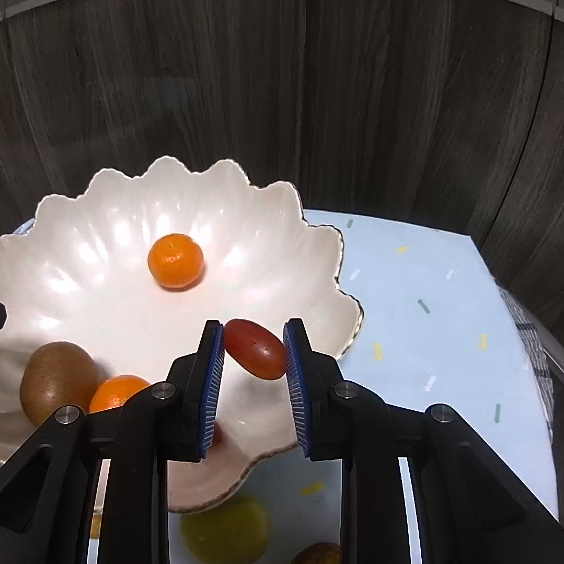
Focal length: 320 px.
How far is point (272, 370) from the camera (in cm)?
10.9
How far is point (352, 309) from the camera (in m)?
0.169
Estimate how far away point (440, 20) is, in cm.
24.3
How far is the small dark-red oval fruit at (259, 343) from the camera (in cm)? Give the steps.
True size ~ 1.7 cm
Endpoints: (241, 366), (269, 331)
Apparent size = sqrt((269 - 241)**2 + (366 - 331)**2) = 45 px
Depth = focal length * true size / apparent size = 320 * 1.7 / 45 = 12.1 cm
